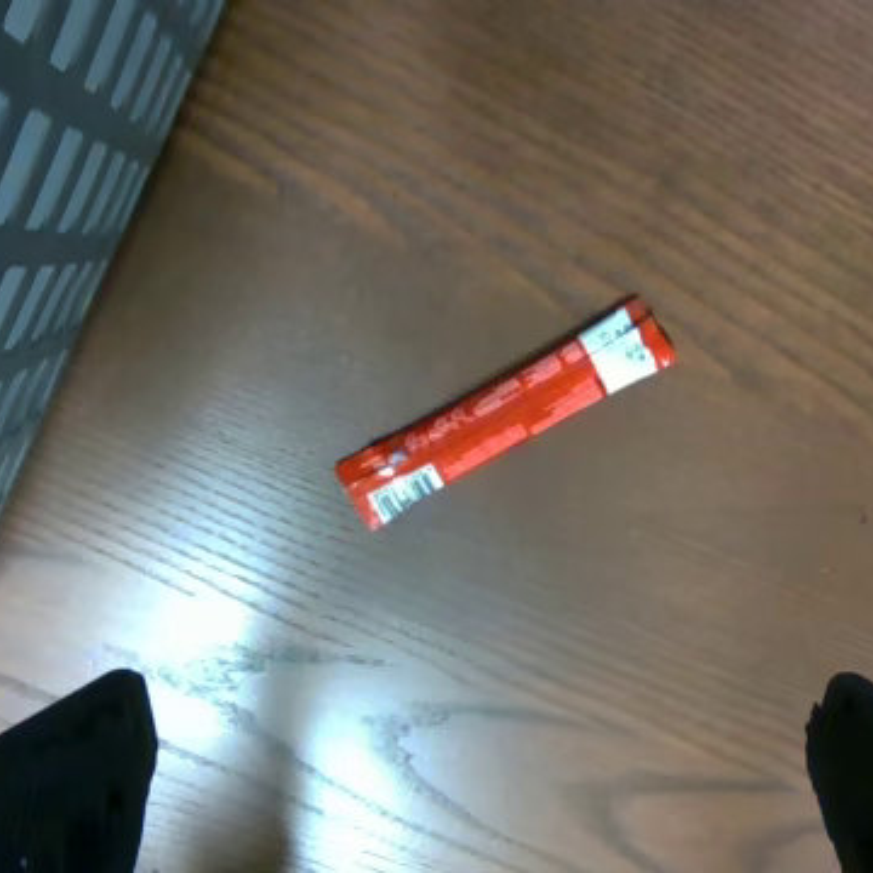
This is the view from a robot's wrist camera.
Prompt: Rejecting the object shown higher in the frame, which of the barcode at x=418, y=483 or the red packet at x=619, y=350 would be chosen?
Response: the barcode

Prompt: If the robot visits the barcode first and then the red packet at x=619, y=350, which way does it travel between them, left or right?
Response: right

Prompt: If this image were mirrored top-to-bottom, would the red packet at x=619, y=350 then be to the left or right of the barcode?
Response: right

